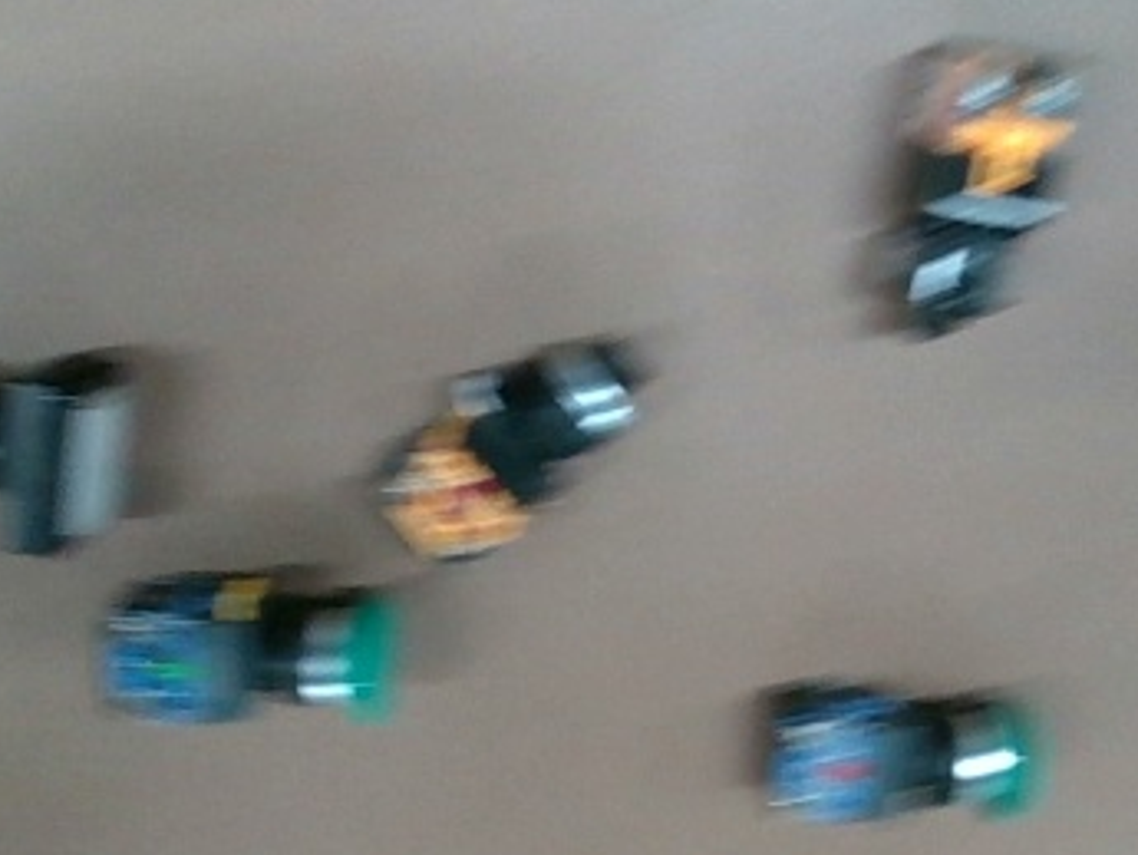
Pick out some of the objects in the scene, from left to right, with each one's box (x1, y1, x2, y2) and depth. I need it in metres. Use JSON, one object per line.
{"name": "small toy figure", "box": [99, 571, 396, 726], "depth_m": 0.357}
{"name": "small toy figure", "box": [379, 340, 640, 561], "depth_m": 0.350}
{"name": "small toy figure", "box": [765, 680, 1046, 822], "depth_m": 0.386}
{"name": "small toy figure", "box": [894, 43, 1082, 337], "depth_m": 0.321}

